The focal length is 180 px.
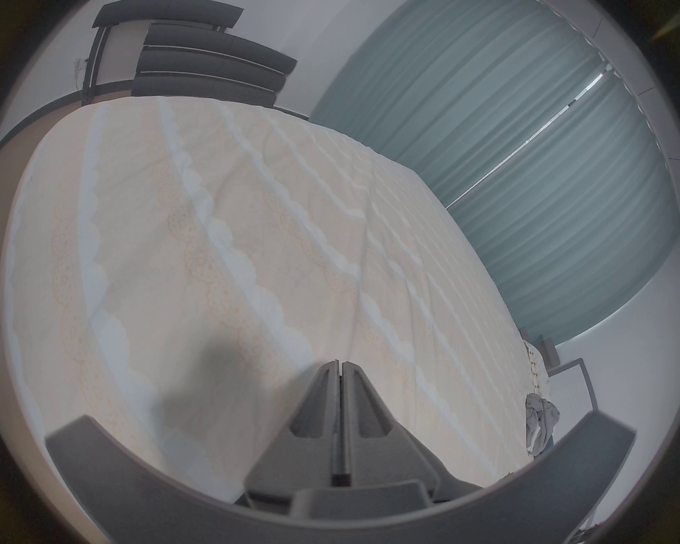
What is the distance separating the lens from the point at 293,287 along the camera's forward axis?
11.8cm

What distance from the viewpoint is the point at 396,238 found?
0.258 metres

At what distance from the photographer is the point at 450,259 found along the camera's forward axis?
0.407m

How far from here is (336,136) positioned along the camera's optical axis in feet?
1.249

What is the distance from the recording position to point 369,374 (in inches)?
4.62

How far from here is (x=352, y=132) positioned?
4.950 ft

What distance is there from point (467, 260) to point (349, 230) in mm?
614

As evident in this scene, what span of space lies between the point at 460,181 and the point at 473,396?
150.7 cm

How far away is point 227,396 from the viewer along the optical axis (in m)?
0.066

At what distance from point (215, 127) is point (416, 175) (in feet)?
3.622

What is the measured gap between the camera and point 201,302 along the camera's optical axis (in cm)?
7.9

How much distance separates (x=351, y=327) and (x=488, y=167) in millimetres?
1615

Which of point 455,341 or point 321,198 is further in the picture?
point 455,341

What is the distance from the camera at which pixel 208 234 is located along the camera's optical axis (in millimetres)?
98

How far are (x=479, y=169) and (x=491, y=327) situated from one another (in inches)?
50.57

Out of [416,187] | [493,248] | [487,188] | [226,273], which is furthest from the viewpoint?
[493,248]

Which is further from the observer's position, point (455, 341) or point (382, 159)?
point (382, 159)

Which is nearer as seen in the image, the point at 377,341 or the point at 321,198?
the point at 377,341

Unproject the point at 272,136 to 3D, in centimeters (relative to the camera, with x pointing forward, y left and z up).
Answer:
(20.5, 8.9, 18.3)

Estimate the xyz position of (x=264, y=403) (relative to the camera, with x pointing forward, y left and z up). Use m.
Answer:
(0.074, 0.036, -0.064)

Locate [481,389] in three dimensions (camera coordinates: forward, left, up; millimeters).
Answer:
(214, -227, -187)

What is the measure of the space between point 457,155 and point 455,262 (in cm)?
124.9

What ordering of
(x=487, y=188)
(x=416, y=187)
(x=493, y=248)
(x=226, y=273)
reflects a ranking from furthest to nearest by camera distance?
(x=493, y=248)
(x=487, y=188)
(x=416, y=187)
(x=226, y=273)
